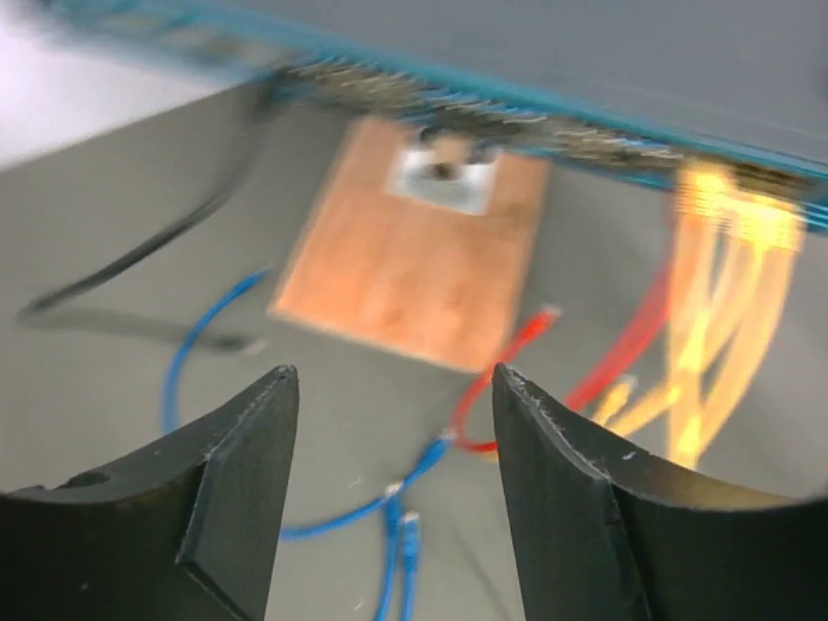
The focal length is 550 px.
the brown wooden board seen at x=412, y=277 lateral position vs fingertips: right by 0.019 m
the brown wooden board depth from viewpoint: 0.540 m
